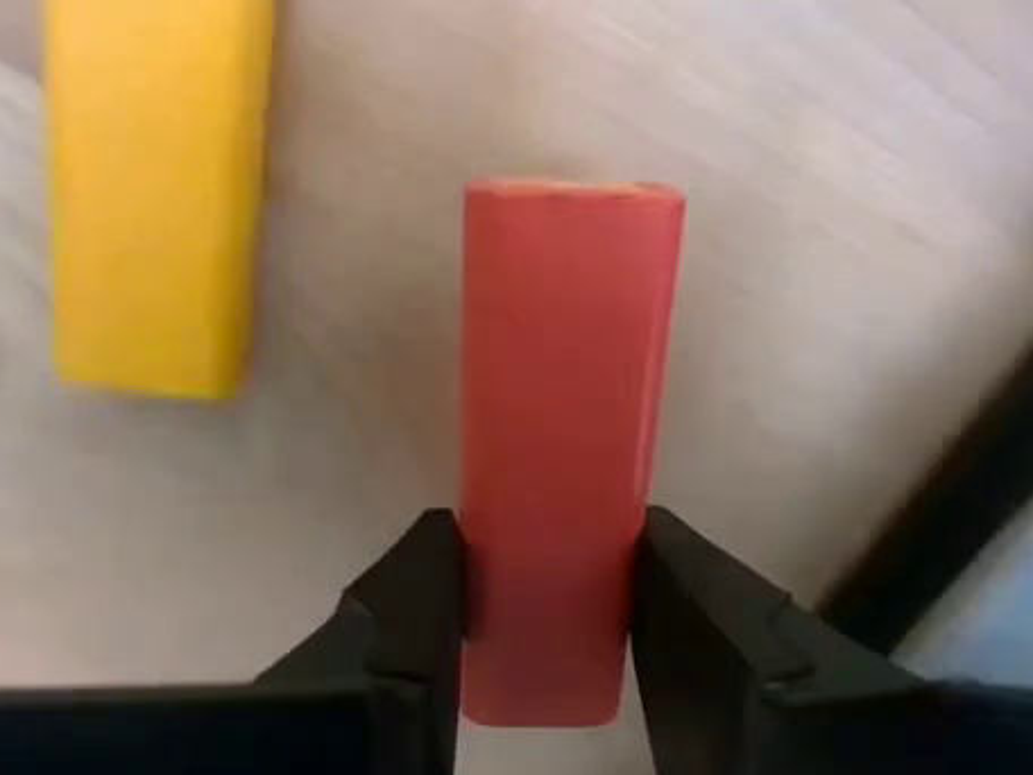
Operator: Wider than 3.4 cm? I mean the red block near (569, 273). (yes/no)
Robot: no
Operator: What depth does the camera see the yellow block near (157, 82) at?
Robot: Roughly 8.5 cm.
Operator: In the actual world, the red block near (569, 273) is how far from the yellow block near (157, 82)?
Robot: Straight line: 5.3 cm.
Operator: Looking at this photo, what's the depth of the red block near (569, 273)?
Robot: Estimated at 8.0 cm.
